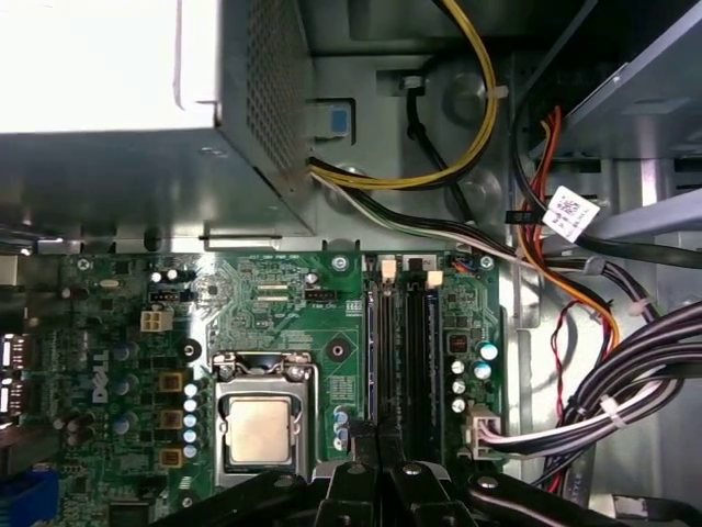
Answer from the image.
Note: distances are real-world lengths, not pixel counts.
The distance from the point at 161,120 to the point at 376,234 is 15.5 centimetres.
The processor at 260,428 lies at roughly 20.9 centimetres from the camera.
Straight-line distance, the point at 51,206 to the processor at 260,428: 13.0 centimetres.
